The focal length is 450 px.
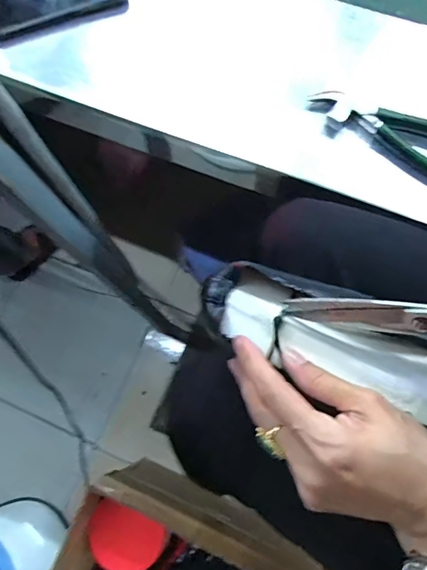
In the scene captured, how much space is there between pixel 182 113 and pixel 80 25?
158 mm

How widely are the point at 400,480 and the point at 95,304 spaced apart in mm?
1138

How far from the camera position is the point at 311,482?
237mm

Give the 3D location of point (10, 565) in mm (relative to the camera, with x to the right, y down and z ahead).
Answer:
(-454, 628, 1041)

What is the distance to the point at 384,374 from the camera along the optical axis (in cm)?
27.9

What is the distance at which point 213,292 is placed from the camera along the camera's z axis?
30.4cm

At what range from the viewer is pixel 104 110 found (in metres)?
0.496

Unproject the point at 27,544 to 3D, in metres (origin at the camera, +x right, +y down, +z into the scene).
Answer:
(-0.435, 0.608, 1.086)

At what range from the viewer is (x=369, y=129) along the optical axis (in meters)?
0.454

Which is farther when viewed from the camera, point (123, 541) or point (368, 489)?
point (123, 541)

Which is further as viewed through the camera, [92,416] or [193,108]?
[92,416]

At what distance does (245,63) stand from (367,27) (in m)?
0.148

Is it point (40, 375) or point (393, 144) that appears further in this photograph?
point (40, 375)

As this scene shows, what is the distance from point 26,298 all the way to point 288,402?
1204 millimetres

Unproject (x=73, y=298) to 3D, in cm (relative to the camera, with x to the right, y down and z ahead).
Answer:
(-39.8, 3.7, 129.2)

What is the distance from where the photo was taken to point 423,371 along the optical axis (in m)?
0.276

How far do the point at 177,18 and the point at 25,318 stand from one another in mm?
989

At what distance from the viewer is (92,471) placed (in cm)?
111.3

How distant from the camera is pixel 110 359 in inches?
49.68

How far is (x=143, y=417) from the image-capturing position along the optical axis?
1.164 meters

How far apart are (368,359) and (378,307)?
4.0 centimetres

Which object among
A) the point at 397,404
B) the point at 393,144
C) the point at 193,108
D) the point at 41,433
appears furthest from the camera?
the point at 41,433

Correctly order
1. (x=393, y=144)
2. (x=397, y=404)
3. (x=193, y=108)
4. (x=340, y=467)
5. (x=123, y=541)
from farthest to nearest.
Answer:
(x=123, y=541), (x=193, y=108), (x=393, y=144), (x=397, y=404), (x=340, y=467)
